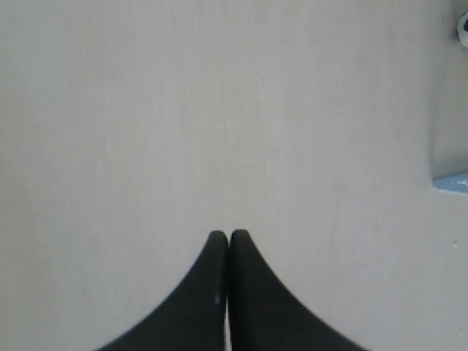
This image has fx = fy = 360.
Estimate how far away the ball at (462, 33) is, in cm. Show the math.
True span ~ 2.4 cm
Opposite edges: (462, 15), (462, 44)
Apparent span = 44 - 15 = 29 px
Distance = focal length * true span / apparent span = 360 * 2.4 / 29 = 29.8 cm
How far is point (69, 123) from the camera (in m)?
0.189
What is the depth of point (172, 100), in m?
0.209
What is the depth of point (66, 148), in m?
0.190
